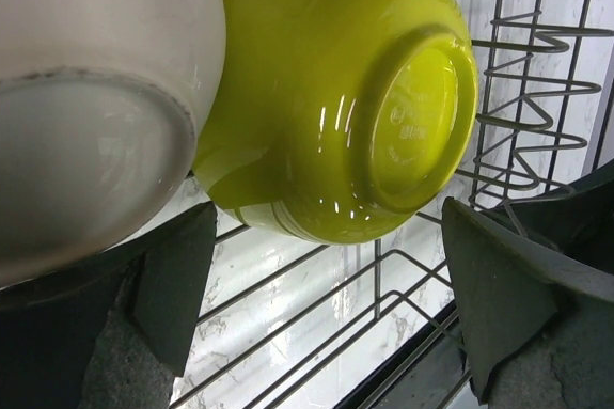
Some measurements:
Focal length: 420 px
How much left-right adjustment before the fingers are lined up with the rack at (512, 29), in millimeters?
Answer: Best guess: 142 mm right.
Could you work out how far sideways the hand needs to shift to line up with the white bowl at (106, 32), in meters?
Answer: That's 0.032 m left.
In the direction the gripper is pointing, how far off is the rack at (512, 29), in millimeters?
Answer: 203 mm ahead.
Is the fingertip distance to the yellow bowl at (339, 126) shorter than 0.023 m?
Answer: no
